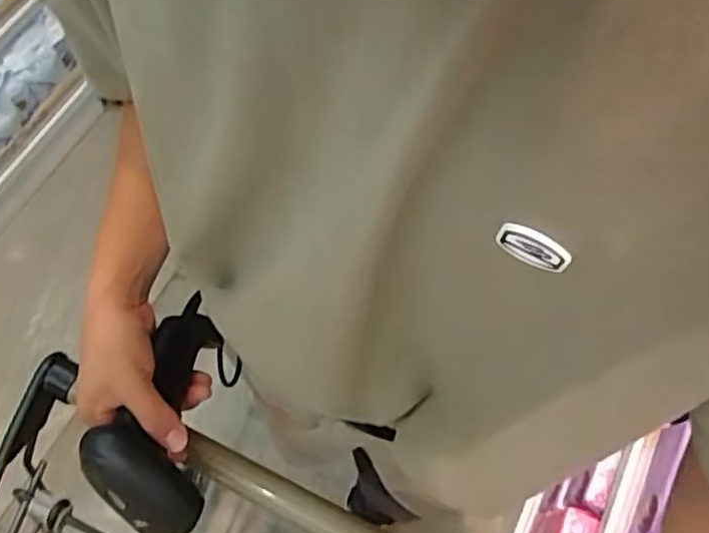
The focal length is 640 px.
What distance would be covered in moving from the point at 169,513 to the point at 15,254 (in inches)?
43.39

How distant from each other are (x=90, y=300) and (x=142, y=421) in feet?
0.298

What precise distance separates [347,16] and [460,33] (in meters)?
0.050

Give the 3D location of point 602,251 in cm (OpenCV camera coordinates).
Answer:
(7.3, -0.4, 19.3)

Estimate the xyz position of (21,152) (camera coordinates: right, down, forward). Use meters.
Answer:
(-0.715, -0.244, 1.347)

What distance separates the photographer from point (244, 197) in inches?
12.83

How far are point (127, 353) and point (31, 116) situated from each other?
1.091 m

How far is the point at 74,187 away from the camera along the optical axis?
142.6cm

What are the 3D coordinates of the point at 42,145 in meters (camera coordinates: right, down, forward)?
(-0.685, -0.265, 1.378)

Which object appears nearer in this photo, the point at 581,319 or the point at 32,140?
the point at 581,319

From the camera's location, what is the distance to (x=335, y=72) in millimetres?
225

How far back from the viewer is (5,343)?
131.1 centimetres

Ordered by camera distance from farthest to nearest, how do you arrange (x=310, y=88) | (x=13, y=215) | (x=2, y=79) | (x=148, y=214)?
(x=13, y=215) > (x=2, y=79) > (x=148, y=214) > (x=310, y=88)

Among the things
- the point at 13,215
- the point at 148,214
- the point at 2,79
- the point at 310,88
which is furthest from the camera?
the point at 13,215

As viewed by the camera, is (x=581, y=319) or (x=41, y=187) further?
(x=41, y=187)

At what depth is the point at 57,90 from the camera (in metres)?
1.383

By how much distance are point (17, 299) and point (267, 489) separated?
107.3 centimetres

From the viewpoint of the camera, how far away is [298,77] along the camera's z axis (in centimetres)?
24.0

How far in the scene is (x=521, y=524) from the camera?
112.2cm

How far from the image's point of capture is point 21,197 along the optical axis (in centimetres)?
135.5

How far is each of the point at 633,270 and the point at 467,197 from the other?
0.173ft

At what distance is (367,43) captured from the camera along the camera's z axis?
0.661 ft

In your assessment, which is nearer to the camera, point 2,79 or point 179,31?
point 179,31
